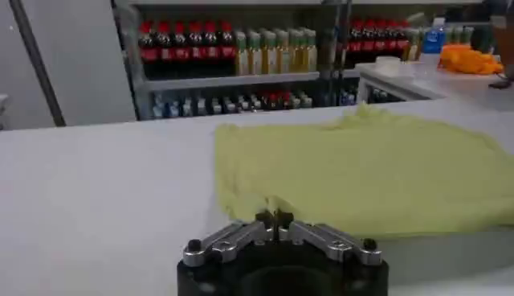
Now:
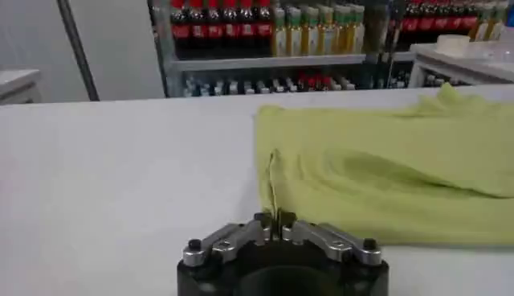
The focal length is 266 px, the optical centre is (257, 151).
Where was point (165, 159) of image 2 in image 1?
[150, 174]
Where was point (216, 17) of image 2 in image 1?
[182, 40]
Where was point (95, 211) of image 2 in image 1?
[98, 216]
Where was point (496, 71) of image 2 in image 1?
[417, 88]
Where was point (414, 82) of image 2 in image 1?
[360, 96]
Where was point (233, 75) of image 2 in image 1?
[201, 92]
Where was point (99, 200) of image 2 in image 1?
[100, 208]
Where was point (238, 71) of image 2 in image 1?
[206, 89]
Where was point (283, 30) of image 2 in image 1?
[245, 52]
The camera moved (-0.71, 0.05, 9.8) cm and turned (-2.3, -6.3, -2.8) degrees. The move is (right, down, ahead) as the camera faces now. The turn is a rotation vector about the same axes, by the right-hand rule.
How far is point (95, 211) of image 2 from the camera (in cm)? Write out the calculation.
In image 1: (98, 216)
Lens distortion: small
With the camera's turn undone = (98, 216) rotated by (2.3, 6.3, 2.8) degrees = (134, 195)
Parallax in x = 134 - 95 = 39 px
Pixels from centre = 134 - 257 = -123 px
Depth = (focal length * move right - pixels from centre * move ahead) / parallax = (266 * (-0.71) - (-123) * 9.8) / 39 = (-188.86 - (-1205.4)) / 39 = 1016.54 / 39 = 26.1 cm
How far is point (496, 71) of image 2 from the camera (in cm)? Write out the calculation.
In image 1: (417, 88)
Lens distortion: small
With the camera's turn undone = (417, 88) rotated by (2.3, 6.3, 2.8) degrees = (465, 81)
Parallax in x = 465 - 496 = -31 px
Pixels from centre = 465 - 257 = 208 px
Depth = (focal length * move right - pixels from centre * move ahead) / parallax = (266 * (-0.71) - 208 * 9.8) / (-31) = (-188.86 - 2038.4) / (-31) = -2227.26 / (-31) = 71.8 cm
